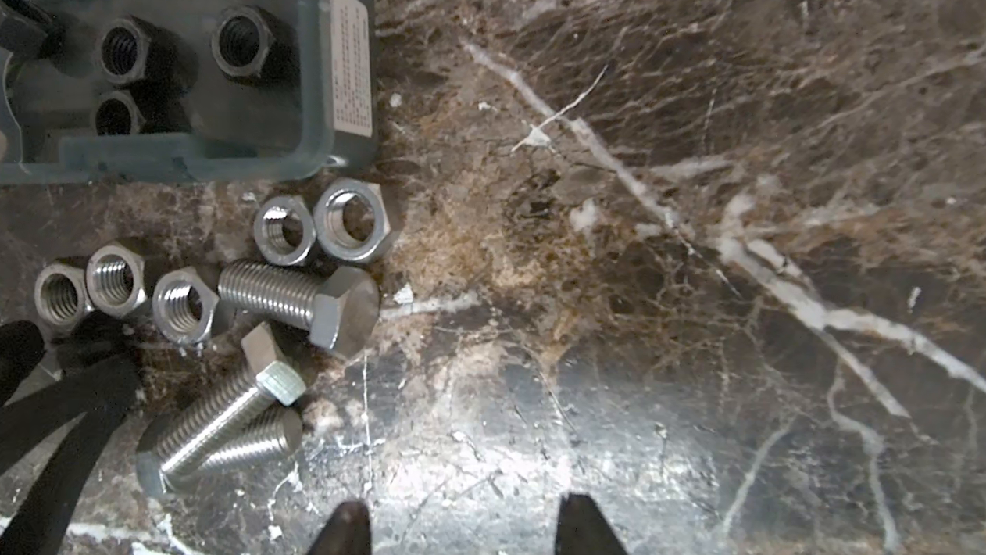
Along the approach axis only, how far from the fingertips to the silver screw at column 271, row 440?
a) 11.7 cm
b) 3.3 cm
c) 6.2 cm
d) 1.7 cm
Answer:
c
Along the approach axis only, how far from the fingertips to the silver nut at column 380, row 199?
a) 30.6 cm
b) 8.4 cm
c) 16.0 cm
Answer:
b
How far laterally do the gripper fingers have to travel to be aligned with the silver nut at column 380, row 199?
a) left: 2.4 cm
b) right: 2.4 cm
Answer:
a
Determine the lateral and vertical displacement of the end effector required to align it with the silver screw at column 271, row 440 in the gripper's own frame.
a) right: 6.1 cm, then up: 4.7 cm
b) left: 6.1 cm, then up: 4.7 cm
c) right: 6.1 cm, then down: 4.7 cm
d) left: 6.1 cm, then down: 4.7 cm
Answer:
d
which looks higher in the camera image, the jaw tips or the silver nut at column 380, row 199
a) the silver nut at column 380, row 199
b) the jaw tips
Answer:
a
